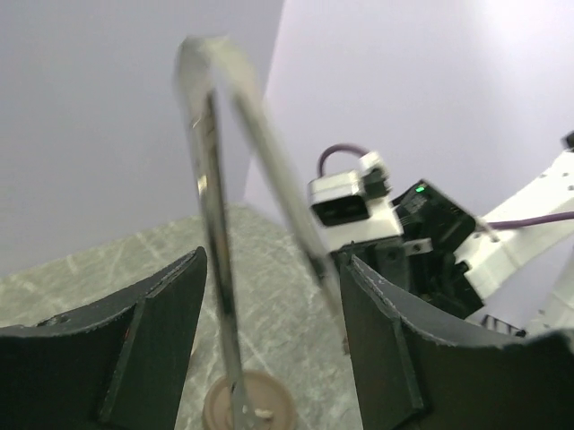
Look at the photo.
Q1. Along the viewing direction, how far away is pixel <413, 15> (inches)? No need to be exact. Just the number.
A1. 28

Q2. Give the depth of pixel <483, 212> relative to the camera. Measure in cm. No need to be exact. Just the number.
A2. 75

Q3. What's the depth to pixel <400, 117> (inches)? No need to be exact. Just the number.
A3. 31

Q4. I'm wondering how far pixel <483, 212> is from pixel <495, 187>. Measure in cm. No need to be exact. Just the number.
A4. 6

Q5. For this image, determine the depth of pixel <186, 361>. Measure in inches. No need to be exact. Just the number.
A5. 5

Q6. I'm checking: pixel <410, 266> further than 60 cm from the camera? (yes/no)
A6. no

